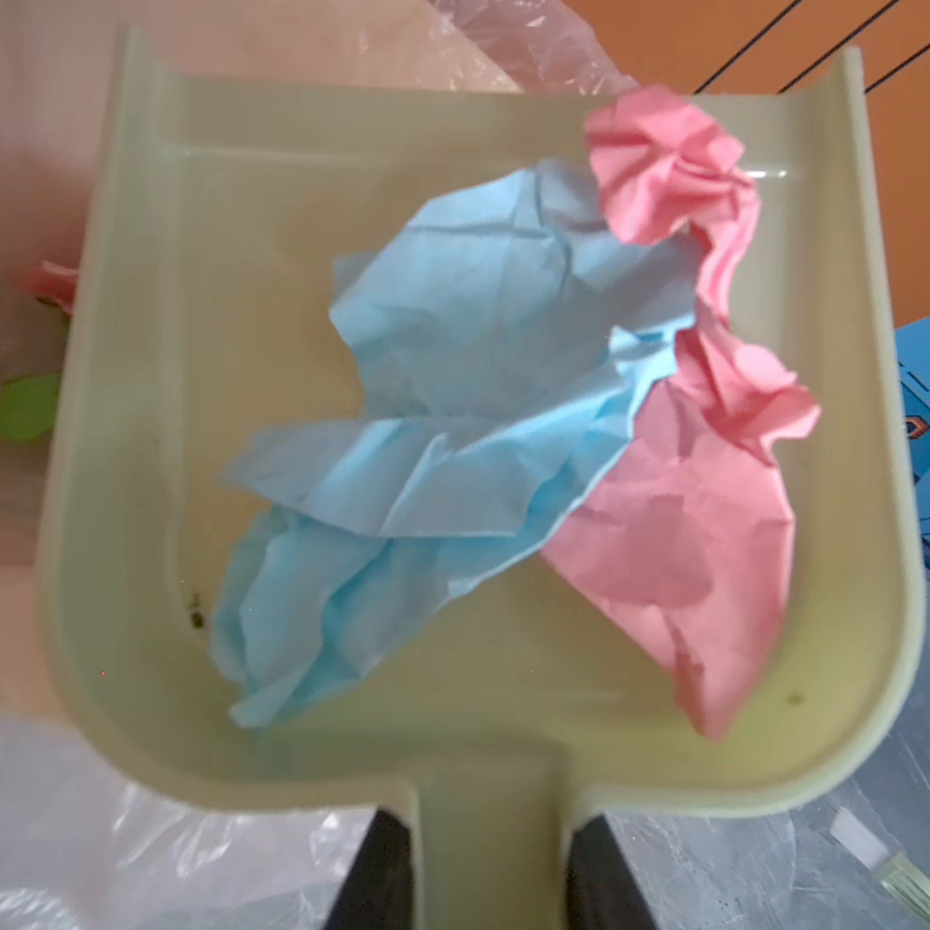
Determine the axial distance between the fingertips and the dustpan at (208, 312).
Approximately 0.054 metres.

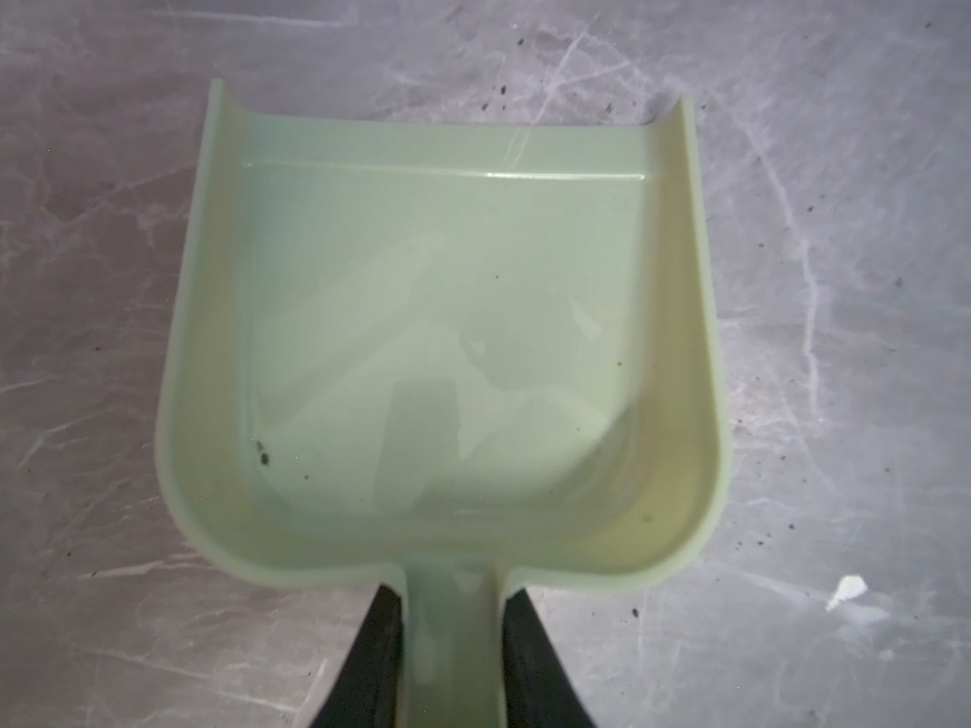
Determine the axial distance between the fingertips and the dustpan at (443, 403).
Approximately 0.030 metres.

